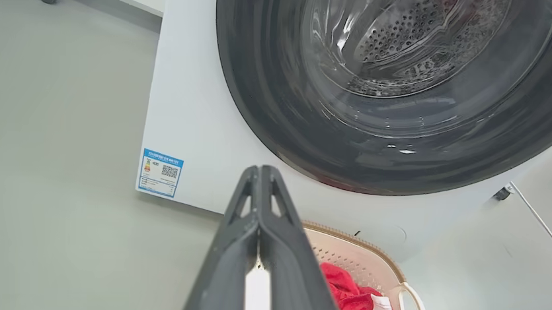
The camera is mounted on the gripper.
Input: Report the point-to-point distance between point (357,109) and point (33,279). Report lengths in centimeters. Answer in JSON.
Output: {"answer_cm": 54.8}
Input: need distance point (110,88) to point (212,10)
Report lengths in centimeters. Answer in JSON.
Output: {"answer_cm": 48.2}
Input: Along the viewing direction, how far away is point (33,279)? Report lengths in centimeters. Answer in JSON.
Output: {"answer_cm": 43.3}
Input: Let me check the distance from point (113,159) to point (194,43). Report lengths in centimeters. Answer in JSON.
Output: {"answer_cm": 33.3}
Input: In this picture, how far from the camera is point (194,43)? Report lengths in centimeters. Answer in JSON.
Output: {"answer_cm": 44.6}
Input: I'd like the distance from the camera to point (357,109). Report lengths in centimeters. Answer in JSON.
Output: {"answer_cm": 51.0}
